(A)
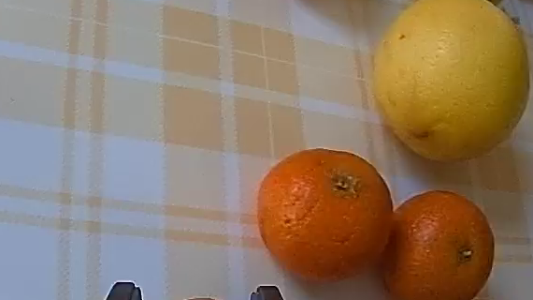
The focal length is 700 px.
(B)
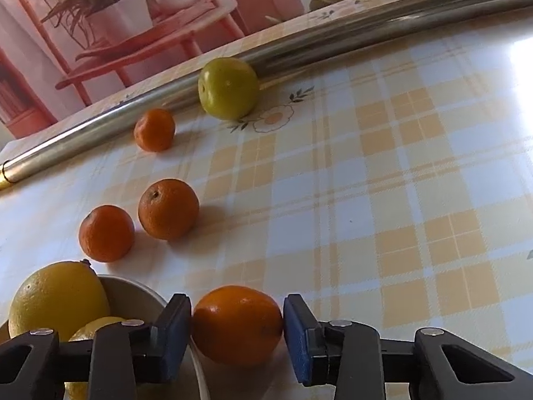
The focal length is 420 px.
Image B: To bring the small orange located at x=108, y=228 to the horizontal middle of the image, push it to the right.
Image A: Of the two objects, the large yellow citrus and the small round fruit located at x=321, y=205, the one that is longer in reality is the large yellow citrus.
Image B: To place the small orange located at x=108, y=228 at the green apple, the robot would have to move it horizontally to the right in the image.
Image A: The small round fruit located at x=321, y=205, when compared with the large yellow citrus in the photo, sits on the left.
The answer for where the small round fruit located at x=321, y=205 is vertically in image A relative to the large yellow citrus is down.
